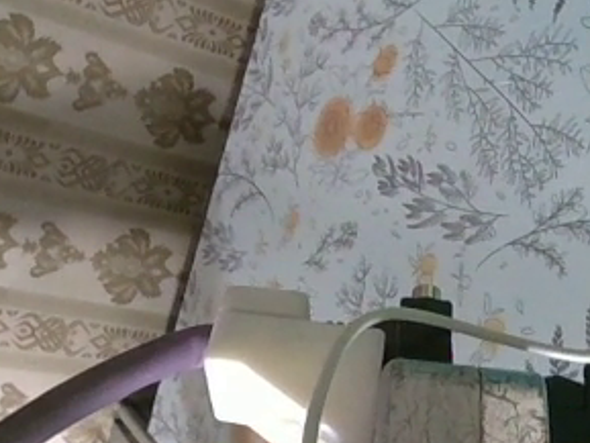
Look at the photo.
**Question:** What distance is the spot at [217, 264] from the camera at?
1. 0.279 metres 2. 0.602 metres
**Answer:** 2

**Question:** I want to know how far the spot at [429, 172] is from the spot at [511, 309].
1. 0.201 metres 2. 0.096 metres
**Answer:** 2

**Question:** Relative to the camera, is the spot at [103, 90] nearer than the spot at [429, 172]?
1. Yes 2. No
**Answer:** 2

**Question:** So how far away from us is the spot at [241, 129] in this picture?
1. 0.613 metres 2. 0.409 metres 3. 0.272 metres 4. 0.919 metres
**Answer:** 1

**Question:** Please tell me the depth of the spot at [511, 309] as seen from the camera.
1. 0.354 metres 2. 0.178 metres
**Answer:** 1

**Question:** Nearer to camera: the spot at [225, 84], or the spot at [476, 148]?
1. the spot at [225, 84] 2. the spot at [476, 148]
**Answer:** 2

